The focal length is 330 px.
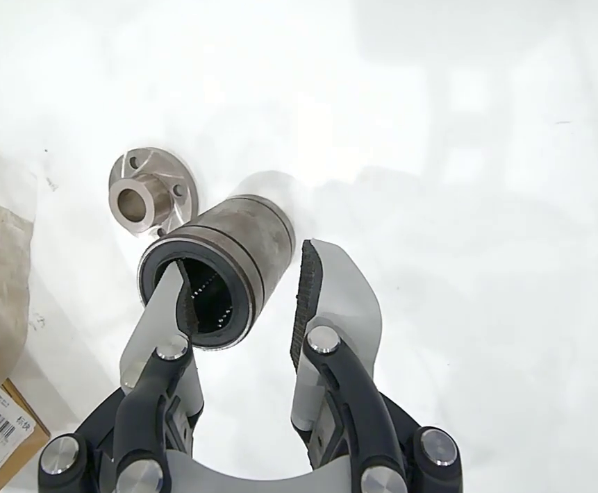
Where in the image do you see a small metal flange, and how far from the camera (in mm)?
(150, 194), 165 mm

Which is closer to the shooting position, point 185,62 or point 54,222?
point 185,62

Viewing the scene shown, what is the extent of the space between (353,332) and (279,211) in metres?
0.10

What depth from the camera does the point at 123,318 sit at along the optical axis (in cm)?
23.7

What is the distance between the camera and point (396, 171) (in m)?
0.16

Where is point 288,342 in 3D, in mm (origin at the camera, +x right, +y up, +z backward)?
(-9, -62, -210)

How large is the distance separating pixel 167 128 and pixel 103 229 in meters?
0.09

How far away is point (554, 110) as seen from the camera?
0.450 ft

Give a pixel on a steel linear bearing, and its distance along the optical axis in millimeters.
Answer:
[223, 262], 121 millimeters

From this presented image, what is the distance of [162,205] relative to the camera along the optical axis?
0.17 metres

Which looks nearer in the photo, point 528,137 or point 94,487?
point 94,487

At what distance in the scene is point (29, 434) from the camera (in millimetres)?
313

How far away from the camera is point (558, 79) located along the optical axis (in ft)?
0.44

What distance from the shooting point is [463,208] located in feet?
0.52

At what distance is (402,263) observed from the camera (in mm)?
175

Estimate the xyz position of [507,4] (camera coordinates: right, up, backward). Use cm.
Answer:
(7.9, 9.2, -12.9)

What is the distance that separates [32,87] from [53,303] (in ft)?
0.52

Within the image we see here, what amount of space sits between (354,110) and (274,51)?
0.04 m

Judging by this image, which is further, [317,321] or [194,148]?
[194,148]
